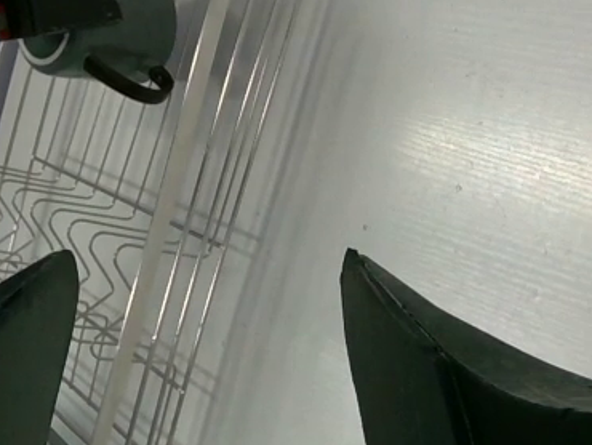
From the handle @ 96,68, the spot where the dark mug @ 125,55 is lies, in the camera's frame, 0.7in to the right, 0.5in up and 0.8in forward.
The displacement taking the dish rack @ 114,180 to the dark mug @ 125,55, expressed in the camera's left/right, up/down and forward/back, is 1.2in to the right, 3.5in up and 4.7in back.
